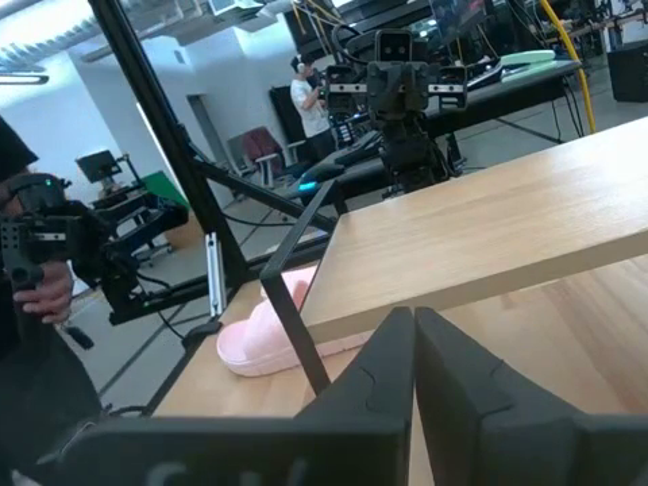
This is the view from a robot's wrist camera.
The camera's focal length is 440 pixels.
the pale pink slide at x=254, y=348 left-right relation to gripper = left
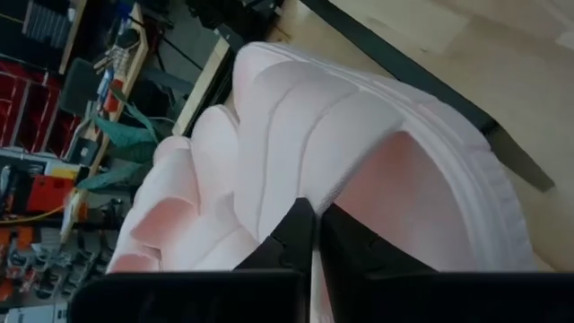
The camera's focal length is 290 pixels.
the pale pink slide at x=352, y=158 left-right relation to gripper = right
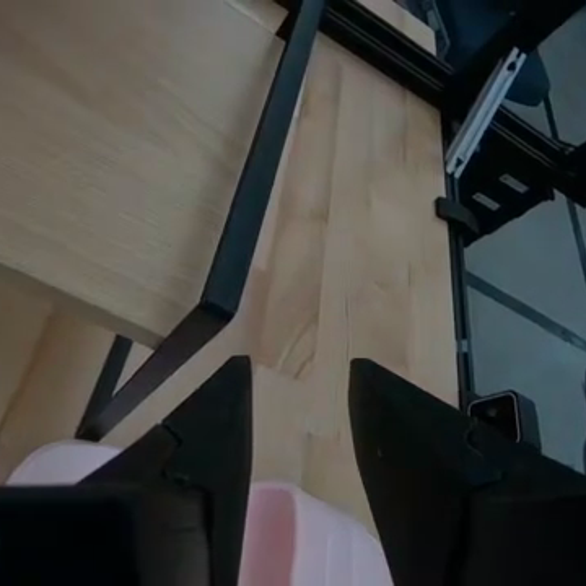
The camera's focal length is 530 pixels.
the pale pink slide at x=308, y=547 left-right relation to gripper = right
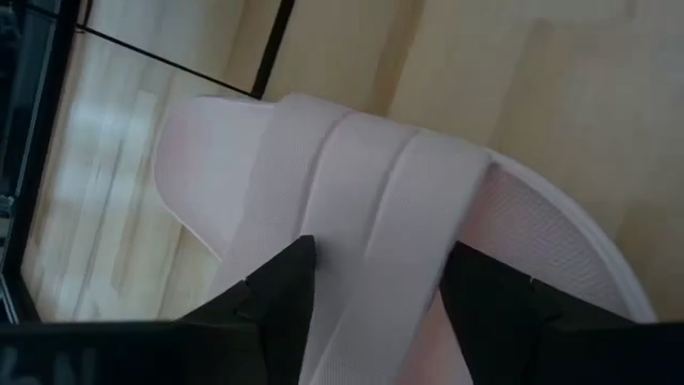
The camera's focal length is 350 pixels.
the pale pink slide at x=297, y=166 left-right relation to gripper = left
